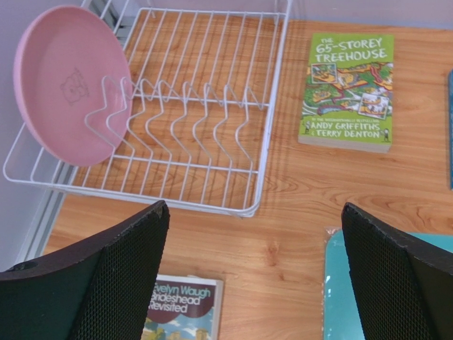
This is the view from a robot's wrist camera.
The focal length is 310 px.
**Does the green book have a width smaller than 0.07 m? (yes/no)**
no

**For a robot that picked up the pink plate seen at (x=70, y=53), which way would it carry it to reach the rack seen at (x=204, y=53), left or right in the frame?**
right

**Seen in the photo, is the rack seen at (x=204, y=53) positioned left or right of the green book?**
left

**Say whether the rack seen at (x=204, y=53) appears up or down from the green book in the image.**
up

